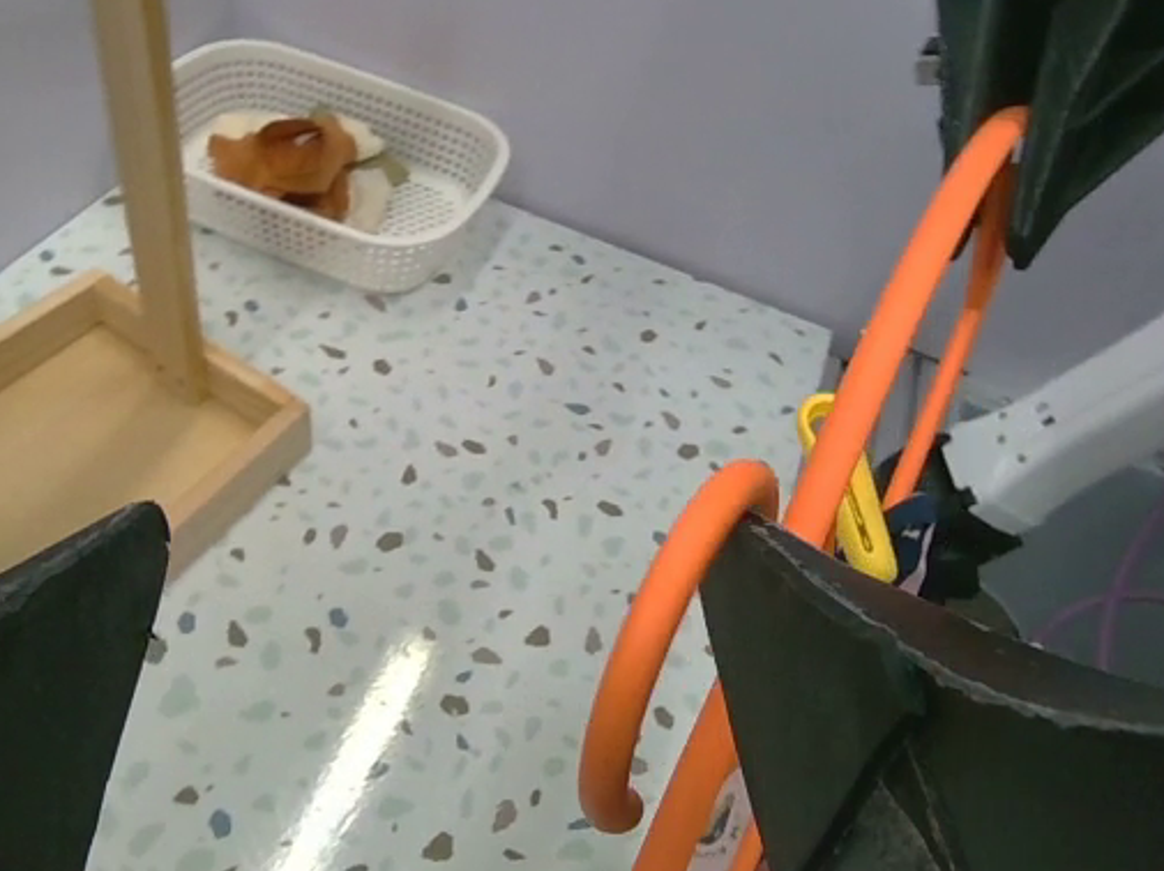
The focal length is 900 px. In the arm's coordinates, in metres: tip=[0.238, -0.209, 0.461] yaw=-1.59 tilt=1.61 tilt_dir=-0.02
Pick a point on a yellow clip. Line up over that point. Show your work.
Yellow clip: pixel (863, 531)
Spot straight below the gripper: below the image
Offset right in the image ≈ 0.133 m
Offset up in the image ≈ 0.062 m
Image right, in the arm's axes = (cos(yaw), sin(yaw)) = (cos(-1.59), sin(-1.59)) = (-0.019, -1.000)
Image up, in the arm's axes = (-sin(yaw), cos(yaw)) = (1.000, -0.019)
Move = offset right × image right + offset up × image up = 0.133 × (-0.019, -1.000) + 0.062 × (1.000, -0.019) = (0.059, -0.134) m
Goal = tip + move = (0.238, -0.209) + (0.059, -0.134) = (0.297, -0.343) m
Distance to move = √(0.059² + (-0.134)²) = 0.146 m
Already lined up (within 0.02 m)? 0.146 ≥ 0.02, so no
